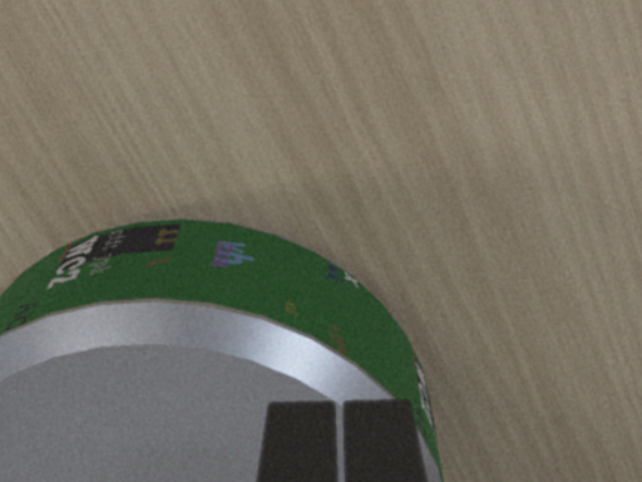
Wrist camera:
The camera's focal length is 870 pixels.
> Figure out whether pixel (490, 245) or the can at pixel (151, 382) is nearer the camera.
the can at pixel (151, 382)
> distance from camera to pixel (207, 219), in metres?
0.141 metres
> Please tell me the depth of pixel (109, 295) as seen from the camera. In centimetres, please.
11.9 centimetres
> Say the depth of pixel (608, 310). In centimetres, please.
15.3 centimetres
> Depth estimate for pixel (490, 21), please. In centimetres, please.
13.1 centimetres
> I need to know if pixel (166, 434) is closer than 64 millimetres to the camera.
no
